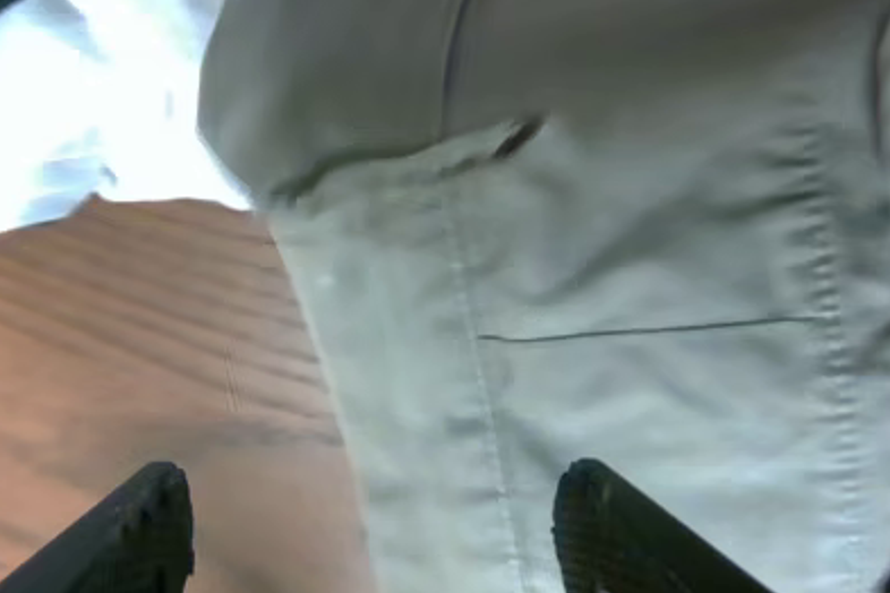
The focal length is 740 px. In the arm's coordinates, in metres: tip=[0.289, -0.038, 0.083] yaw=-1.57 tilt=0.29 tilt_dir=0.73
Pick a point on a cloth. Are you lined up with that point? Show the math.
Cloth: at (648, 130)
Where the gripper would land: (436, 312)
Gap right in the picture ≈ 0.042 m
Gap up in the picture ≈ 0.042 m
Picture right, in the arm's axes = (cos(yaw), sin(yaw)) = (cos(-1.57), sin(-1.57)) = (0.001, -1.000)
Picture up, in the arm's axes = (-sin(yaw), cos(yaw)) = (1.000, 0.001)
Move = gap right × picture right + gap up × picture up = 0.042 × (0.001, -1.000) + 0.042 × (1.000, 0.001) = (0.042, -0.042) m
Target = tip + move = (0.289, -0.038) + (0.042, -0.042) = (0.331, -0.080) m
Length of the move = √(0.042² + (-0.042)²) = 0.059 m
Lined up (within 0.02 m)? 0.059 ≥ 0.02, so no
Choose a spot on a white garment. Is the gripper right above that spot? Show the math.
White garment: at (39, 116)
Where the gripper would land: (436, 312)
Gap right in the picture ≈ -0.076 m
Gap up in the picture ≈ 0.044 m
Picture right, in the arm's axes = (cos(yaw), sin(yaw)) = (cos(-1.57), sin(-1.57)) = (0.001, -1.000)
Picture up, in the arm's axes = (-sin(yaw), cos(yaw)) = (1.000, 0.001)
Move = gap right × picture right + gap up × picture up = -0.076 × (0.001, -1.000) + 0.044 × (1.000, 0.001) = (0.044, 0.076) m
Target = tip + move = (0.289, -0.038) + (0.044, 0.076) = (0.333, 0.038) m
Length of the move = √(0.044² + 0.076²) = 0.088 m
Lined up (within 0.02 m)? 0.088 ≥ 0.02, so no
